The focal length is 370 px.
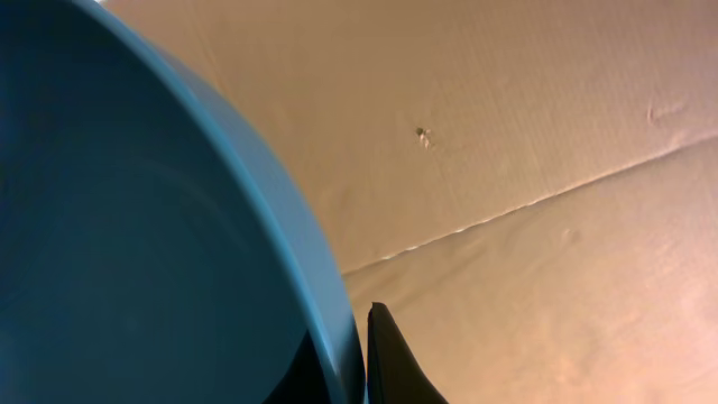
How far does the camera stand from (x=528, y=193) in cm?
39.1

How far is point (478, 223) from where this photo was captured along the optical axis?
40.7 cm

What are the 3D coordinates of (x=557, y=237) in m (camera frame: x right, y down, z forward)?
(0.220, 0.041, 0.396)

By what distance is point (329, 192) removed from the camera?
426mm

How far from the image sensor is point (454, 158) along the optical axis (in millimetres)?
395

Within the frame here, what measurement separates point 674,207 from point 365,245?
326 mm

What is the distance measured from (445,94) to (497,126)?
63 millimetres

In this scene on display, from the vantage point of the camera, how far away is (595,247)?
1.284 ft

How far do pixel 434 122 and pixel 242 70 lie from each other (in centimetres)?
22.3

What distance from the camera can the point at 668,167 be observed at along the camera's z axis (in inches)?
14.35

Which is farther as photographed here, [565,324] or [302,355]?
[565,324]

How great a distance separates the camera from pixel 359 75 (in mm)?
392

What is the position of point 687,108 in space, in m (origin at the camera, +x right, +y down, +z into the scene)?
(0.322, -0.089, 0.350)

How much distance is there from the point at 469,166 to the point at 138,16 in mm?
415

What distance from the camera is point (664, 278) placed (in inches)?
15.21

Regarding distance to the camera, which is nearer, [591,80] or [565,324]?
[591,80]

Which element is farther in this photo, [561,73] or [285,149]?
[285,149]

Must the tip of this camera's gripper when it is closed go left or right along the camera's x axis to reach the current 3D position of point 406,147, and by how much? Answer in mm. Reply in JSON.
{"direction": "right", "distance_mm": 56}

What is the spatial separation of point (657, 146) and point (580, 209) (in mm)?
93

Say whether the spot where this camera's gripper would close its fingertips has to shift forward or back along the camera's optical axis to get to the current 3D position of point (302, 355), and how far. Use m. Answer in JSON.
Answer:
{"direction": "back", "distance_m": 0.024}

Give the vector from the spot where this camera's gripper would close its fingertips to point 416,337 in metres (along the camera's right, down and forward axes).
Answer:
(0.075, 0.133, 0.351)

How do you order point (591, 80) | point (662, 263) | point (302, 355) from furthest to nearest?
point (662, 263)
point (591, 80)
point (302, 355)

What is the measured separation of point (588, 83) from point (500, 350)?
31.0 centimetres

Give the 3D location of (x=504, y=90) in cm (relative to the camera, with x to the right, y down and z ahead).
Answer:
(15.3, -11.3, 37.2)

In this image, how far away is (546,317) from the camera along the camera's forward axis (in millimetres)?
415

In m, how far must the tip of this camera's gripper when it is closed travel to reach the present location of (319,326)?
0.02

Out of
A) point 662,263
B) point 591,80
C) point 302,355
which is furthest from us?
point 662,263
